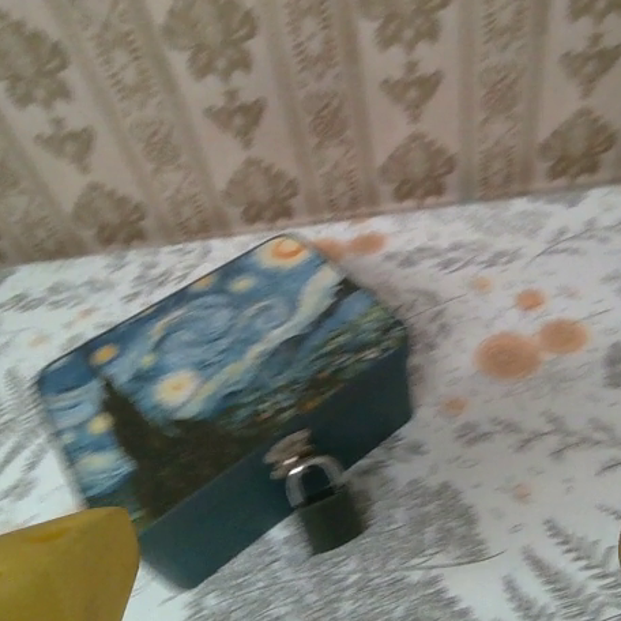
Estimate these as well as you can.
fingers to the small dark padlock forward along the gripper's axis - 14.1 centimeters
remaining stroke from fingertips to the dark blue painted box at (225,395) - 15.4 centimeters
the dark blue painted box horizontal side vs hand - left
the small dark padlock sideways distance from gripper - left 2.6 centimeters
